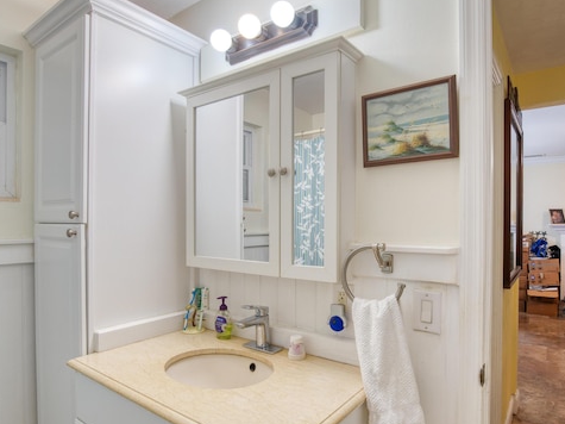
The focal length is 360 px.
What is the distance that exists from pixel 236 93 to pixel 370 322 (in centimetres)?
100

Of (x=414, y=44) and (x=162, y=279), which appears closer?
(x=414, y=44)

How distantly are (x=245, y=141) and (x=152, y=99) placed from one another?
0.48 metres

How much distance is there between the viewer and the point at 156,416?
3.22ft

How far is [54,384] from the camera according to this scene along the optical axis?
1.56 m

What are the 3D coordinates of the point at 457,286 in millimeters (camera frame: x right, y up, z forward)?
(526, -224, 1035)

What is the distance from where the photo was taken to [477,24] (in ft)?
3.41

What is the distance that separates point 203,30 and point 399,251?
4.82 ft

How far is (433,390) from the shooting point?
1.07 metres

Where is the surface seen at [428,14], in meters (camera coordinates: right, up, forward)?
(0.47, 0.62, 1.13)

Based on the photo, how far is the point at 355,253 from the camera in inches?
45.6

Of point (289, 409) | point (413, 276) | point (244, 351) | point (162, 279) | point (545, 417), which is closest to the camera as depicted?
point (289, 409)

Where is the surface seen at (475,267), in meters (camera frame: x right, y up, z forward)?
(0.56, -0.16, 1.01)

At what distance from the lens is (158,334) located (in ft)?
5.22

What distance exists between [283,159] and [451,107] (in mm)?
567

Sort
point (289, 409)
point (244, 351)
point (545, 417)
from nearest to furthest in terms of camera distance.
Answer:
point (289, 409), point (244, 351), point (545, 417)

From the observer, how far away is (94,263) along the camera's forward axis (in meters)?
1.41

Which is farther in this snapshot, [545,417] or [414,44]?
[545,417]

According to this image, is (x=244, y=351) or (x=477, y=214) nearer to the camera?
(x=477, y=214)

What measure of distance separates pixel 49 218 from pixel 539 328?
5281mm

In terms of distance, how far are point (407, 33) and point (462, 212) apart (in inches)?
24.1

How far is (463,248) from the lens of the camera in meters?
1.02

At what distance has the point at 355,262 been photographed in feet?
3.98
